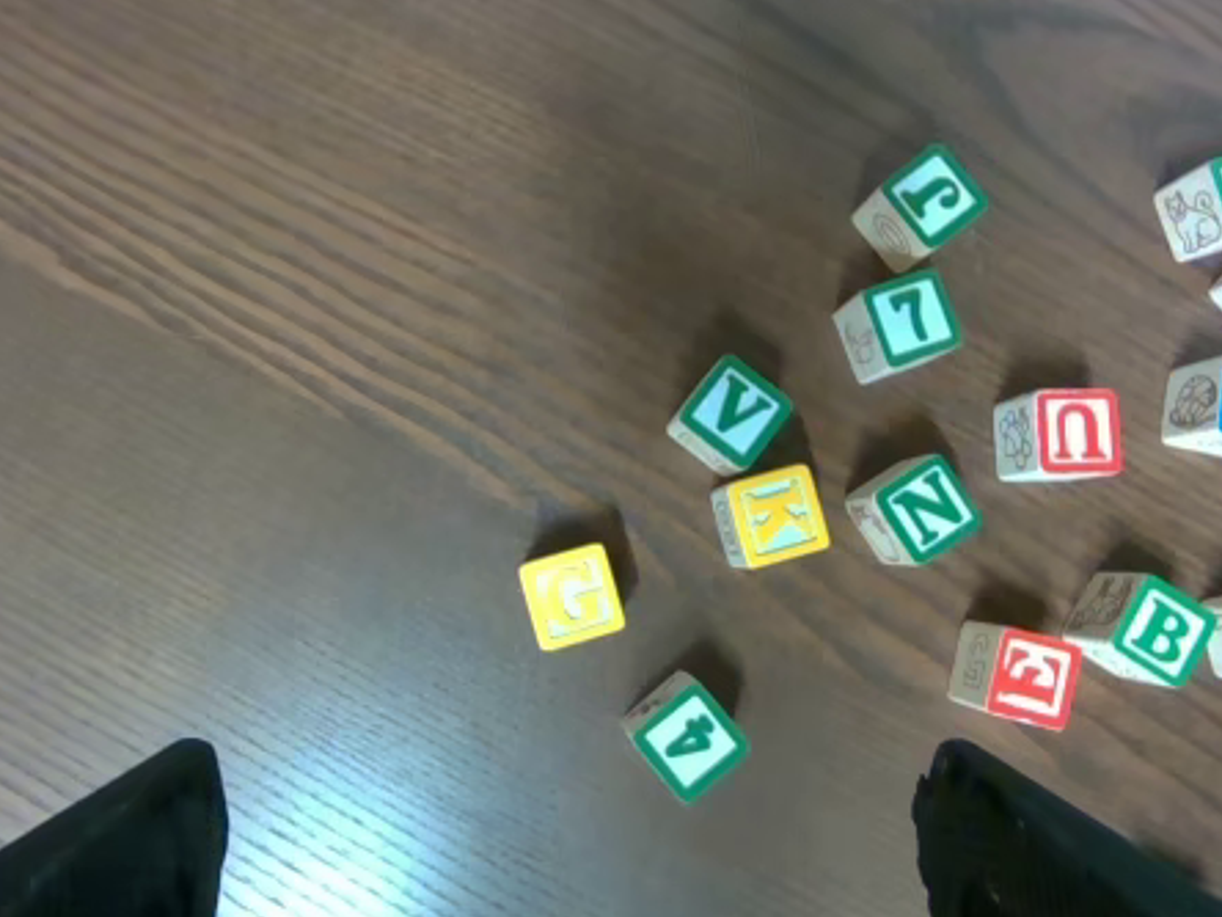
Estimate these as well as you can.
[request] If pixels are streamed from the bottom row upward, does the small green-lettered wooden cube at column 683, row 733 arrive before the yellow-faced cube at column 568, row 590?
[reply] yes
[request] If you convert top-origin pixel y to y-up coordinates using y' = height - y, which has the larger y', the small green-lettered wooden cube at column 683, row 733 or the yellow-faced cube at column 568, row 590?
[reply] the yellow-faced cube
